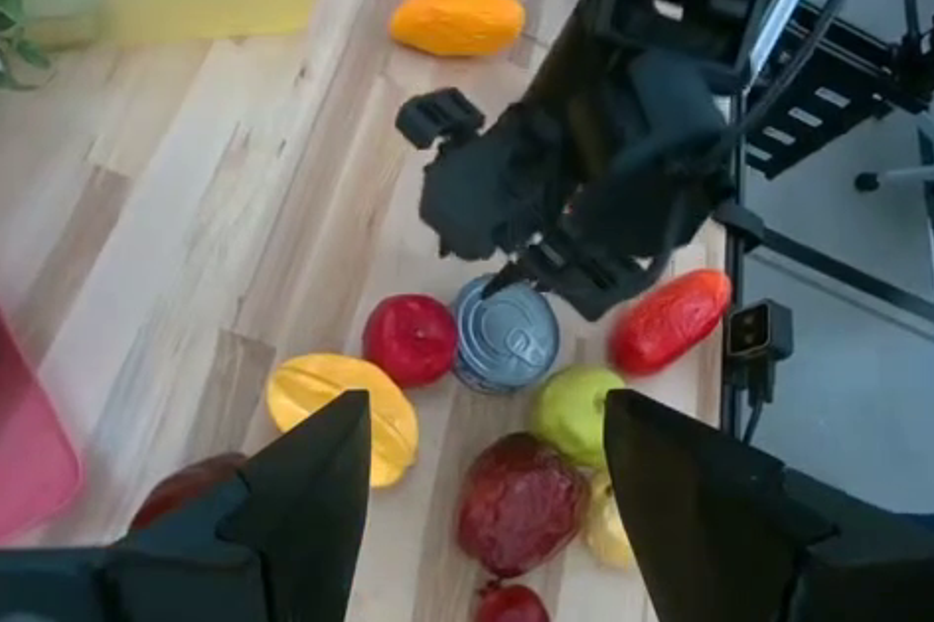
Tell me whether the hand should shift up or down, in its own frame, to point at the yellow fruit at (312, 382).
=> down
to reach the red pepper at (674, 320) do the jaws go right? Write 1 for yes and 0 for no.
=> 1
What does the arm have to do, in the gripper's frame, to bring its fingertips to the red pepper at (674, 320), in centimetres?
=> right by 17.2, down by 12.4, forward by 36.6
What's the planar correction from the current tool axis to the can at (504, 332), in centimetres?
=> right by 3.7, down by 12.3
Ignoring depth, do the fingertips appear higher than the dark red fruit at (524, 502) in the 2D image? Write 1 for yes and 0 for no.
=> 1
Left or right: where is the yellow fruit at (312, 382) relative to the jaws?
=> left
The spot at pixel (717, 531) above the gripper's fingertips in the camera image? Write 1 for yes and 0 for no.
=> 0
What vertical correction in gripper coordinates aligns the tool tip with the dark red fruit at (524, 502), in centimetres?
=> down by 19.1
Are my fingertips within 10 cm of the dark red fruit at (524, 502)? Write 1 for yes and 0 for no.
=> 0
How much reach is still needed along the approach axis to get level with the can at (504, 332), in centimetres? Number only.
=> 34.0
